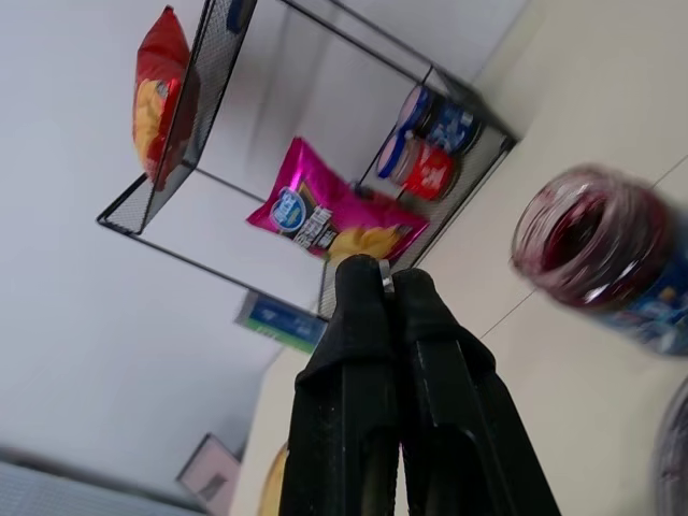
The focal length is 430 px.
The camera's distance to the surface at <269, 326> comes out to 0.657 meters.
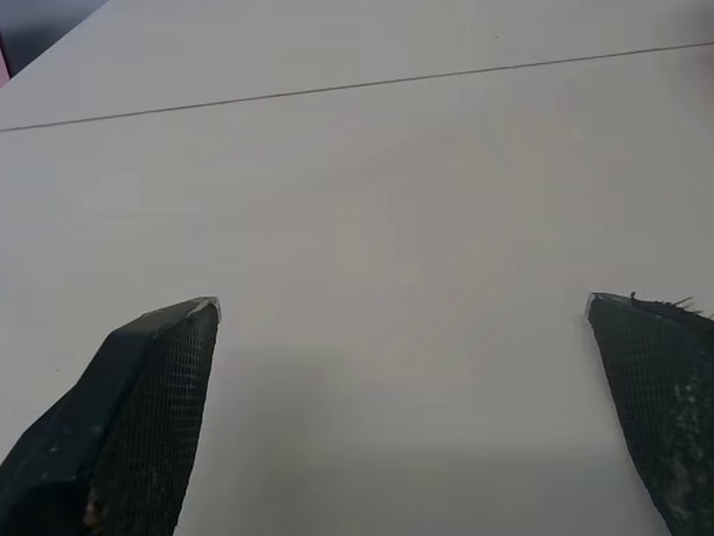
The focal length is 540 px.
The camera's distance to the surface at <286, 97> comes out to 0.224 meters.
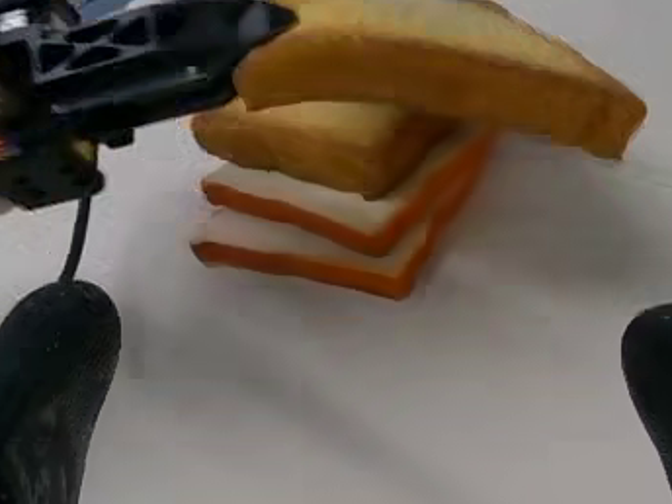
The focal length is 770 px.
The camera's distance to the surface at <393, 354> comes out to 0.282 meters.
